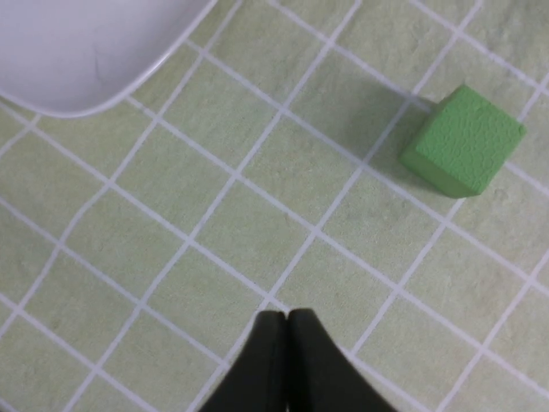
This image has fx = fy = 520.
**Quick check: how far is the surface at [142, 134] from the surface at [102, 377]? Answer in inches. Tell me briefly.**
They're about 5.3 inches apart.

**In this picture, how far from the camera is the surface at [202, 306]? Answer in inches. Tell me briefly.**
It's roughly 11.0 inches from the lens.

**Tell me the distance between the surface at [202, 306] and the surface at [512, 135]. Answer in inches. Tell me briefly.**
roughly 6.9 inches

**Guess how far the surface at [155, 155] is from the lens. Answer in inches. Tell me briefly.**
That's 11.0 inches.

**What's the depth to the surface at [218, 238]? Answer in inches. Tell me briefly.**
Close to 11.0 inches.

